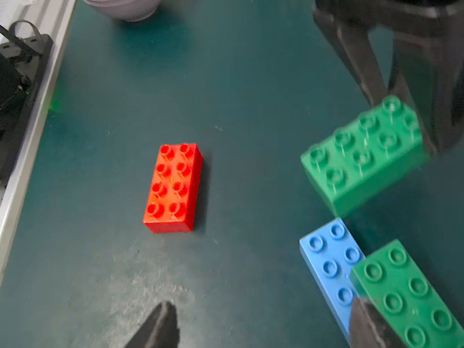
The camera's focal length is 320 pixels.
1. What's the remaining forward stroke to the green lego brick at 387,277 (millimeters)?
66mm
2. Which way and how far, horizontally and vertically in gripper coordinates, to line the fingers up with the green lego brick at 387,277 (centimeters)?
right: 7.6cm, down: 5.6cm
